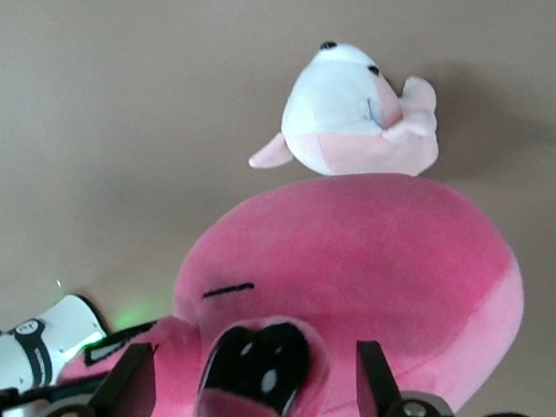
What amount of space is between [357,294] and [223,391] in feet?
0.25

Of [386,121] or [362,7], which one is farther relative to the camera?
[362,7]

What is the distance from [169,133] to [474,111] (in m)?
0.44

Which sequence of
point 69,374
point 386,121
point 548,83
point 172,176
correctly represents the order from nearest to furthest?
1. point 69,374
2. point 386,121
3. point 548,83
4. point 172,176

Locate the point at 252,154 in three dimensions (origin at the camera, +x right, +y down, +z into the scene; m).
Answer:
(-0.034, -0.073, 0.642)

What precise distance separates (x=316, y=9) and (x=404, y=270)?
1.313 feet

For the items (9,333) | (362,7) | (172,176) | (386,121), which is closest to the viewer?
(386,121)

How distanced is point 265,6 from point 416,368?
1.592 feet

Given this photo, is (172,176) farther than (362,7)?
Yes

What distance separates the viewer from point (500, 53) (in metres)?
0.44

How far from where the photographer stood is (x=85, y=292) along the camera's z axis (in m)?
1.00

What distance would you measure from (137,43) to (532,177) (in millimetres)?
567

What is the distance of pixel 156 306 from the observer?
2.853 feet

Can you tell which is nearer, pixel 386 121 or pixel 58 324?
pixel 386 121

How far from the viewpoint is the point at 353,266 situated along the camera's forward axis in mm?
225

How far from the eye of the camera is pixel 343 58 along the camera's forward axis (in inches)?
15.20

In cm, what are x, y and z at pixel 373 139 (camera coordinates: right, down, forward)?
(7.7, -5.5, 37.9)

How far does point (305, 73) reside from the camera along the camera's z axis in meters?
0.39

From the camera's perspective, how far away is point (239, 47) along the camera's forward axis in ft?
1.98

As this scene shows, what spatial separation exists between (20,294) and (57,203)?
368mm

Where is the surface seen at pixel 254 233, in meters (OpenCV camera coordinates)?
(-0.012, 0.013, 0.249)

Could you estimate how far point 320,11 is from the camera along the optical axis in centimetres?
52.8

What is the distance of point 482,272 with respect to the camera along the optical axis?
0.713ft
